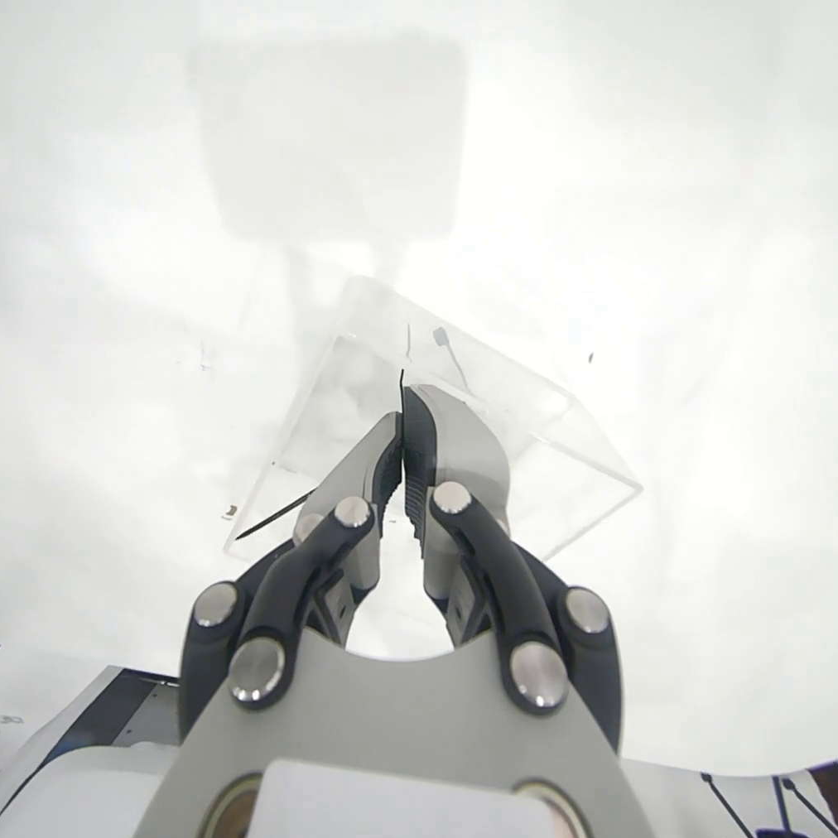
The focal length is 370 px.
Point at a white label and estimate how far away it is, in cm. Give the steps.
Position in the image: (320, 818)
Edges: (253, 817), (551, 817)
Apparent size = 551 - 253 = 298 px
Physical size ≈ 3.6 cm
Depth = focal length · physical size / apparent size = 370 · 3.6 / 298 = 4.5 cm
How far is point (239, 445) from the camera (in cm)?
15.2
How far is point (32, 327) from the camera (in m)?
0.128
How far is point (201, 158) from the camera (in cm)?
9.9
